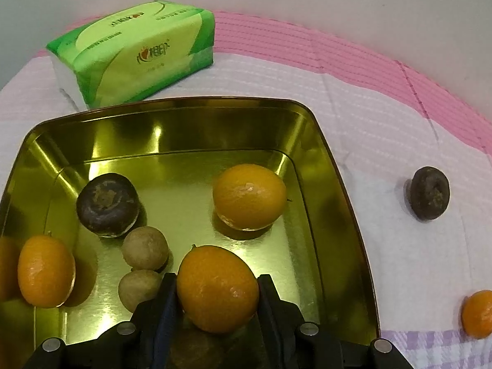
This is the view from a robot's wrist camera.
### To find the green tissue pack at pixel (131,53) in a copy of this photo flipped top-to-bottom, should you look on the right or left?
Left.

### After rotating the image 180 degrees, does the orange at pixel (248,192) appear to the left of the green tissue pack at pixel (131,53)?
Yes.

